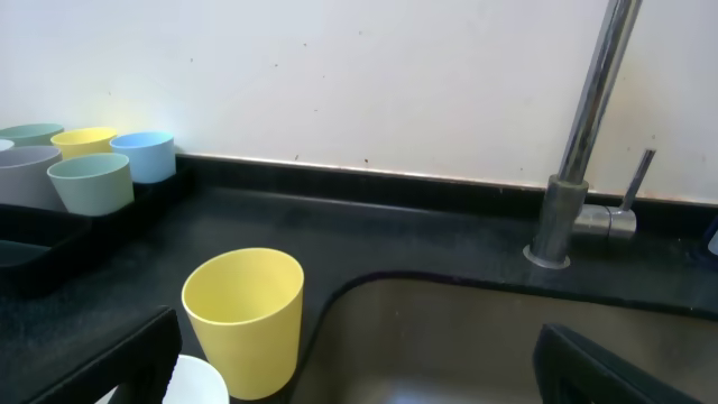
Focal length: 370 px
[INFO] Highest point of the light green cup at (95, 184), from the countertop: 89 mm.
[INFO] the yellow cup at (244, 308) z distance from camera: 279 mm.
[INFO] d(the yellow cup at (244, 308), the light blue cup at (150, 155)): 311 mm.
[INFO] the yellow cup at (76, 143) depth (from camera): 474 mm.
